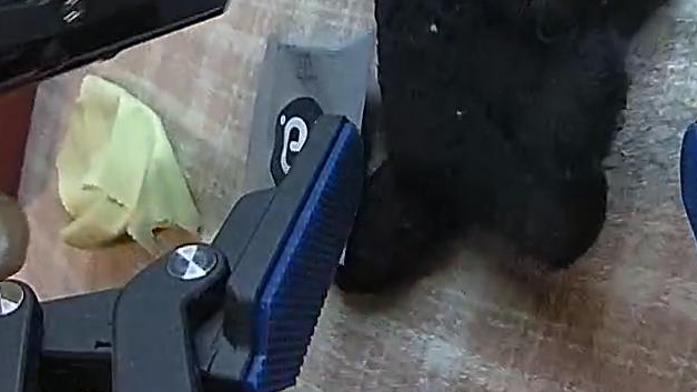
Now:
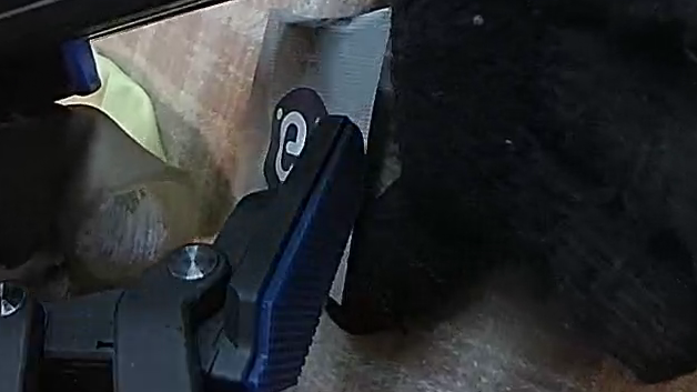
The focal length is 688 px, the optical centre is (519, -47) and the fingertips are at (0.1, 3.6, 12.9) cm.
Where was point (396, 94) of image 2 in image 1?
[382, 92]
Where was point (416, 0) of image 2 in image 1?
[395, 17]
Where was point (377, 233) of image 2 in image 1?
[371, 208]
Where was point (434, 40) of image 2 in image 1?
[409, 46]
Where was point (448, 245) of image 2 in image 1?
[428, 213]
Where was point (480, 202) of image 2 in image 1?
[452, 174]
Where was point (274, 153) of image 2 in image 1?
[279, 153]
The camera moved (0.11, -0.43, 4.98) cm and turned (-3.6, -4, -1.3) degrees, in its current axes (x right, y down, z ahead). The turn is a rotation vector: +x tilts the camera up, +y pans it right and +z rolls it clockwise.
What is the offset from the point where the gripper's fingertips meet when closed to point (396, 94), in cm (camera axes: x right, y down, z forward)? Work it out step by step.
Same point in image 1: (382, 92)
Lens distortion: small
With the camera's turn undone = (382, 92) rotated by (3.6, 4, 1.3) degrees = (430, 44)
Shift in y = 44 - 94 = -50 px
Pixels from centre = 44 - (-47) = 91 px
Depth = (focal length * move down - pixels from centre * move ahead) / shift = (688 * (-0.43) - 91 * 4.98) / (-50) = (-295.84 - 453.18) / (-50) = -749.02 / (-50) = 15.0 cm
Right of the camera = (x - centre x) * depth / focal length = (396 - 519) * 15.0 / 688 = -2.7 cm
Down from the camera = (y - centre y) * depth / focal length = (94 - (-47)) * 15.0 / 688 = 3.1 cm
From the fingertips = (right, down, depth) - fingertips = (-2.7, 3.1, 15.0) - (0.1, 3.6, 12.9) = (-2.8, -0.5, 2.1) cm
Would the fingertips close on that exact spot? no
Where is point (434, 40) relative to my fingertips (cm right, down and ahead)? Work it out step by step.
Same point in image 1: (409, 46)
Lens distortion: small
With the camera's turn undone = (409, 46) rotated by (3.6, 4, 1.3) degrees = (457, 0)
Shift in y = 0 - 40 = -40 px
Pixels from centre = 0 - (-47) = 47 px
Depth = (focal length * move down - pixels from centre * move ahead) / shift = (688 * (-0.43) - 47 * 4.98) / (-40) = (-295.84 - 234.06) / (-40) = -529.9 / (-40) = 13.2 cm
Right of the camera = (x - centre x) * depth / focal length = (434 - 519) * 13.2 / 688 = -1.6 cm
Down from the camera = (y - centre y) * depth / focal length = (40 - (-47)) * 13.2 / 688 = 1.7 cm
From the fingertips = (right, down, depth) - fingertips = (-1.6, 1.7, 13.2) - (0.1, 3.6, 12.9) = (-1.7, -1.9, 0.3) cm
Would the fingertips close on that exact spot? no
